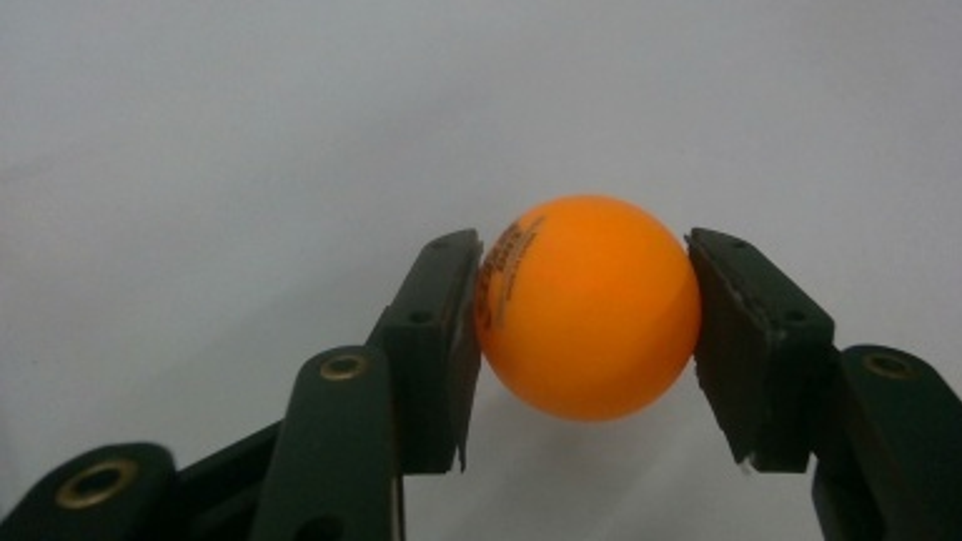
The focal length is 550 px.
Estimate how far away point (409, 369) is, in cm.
7.2
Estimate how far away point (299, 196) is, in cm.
16.8
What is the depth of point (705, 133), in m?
0.199
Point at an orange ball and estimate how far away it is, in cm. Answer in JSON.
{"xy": [587, 296], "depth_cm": 7.0}
